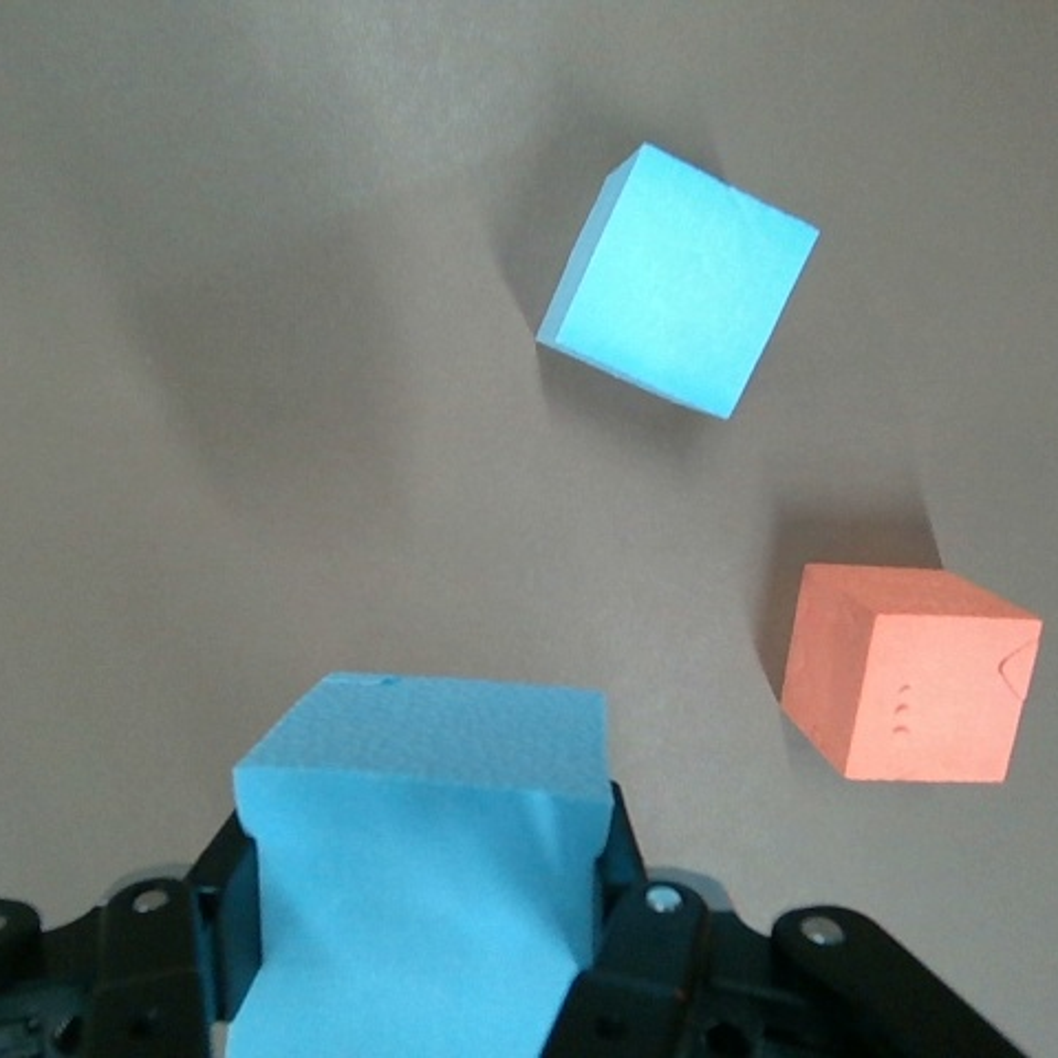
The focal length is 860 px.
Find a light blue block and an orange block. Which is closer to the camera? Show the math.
Light blue block: pixel (684, 270), depth ≈ 25.2 cm
Orange block: pixel (909, 671), depth ≈ 29.0 cm
Depths: 25.2 < 29.0
Closer: light blue block
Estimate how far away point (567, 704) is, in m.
0.16
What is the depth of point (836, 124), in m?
0.30
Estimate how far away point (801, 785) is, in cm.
36.5
